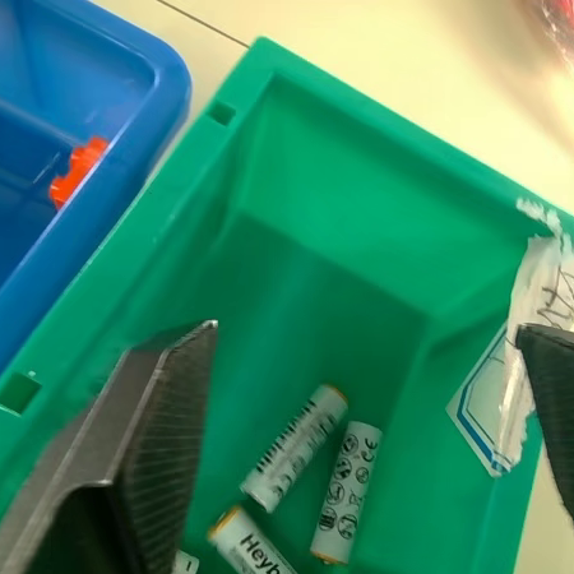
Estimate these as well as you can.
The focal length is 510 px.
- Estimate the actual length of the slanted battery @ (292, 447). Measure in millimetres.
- ~51 mm
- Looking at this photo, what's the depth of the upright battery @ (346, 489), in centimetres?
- ~19 cm
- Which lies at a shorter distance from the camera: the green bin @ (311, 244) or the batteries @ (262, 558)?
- the batteries
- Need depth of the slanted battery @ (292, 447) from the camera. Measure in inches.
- ~7 in
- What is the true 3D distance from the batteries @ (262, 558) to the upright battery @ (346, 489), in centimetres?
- ~4 cm
